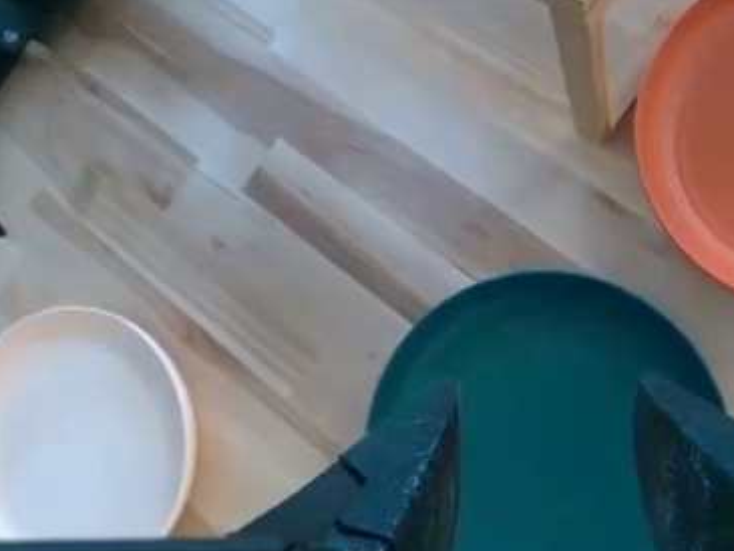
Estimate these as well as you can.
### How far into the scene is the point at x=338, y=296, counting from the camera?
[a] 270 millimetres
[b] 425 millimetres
[b] 425 millimetres

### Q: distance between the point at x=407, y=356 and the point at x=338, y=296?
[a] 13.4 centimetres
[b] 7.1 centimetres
[b] 7.1 centimetres

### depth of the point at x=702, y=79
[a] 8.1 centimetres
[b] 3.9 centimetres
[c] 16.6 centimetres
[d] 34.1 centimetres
[d] 34.1 centimetres

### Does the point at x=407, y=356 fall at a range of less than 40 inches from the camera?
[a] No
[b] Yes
[b] Yes

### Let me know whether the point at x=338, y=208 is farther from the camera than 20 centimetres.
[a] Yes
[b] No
[a] Yes

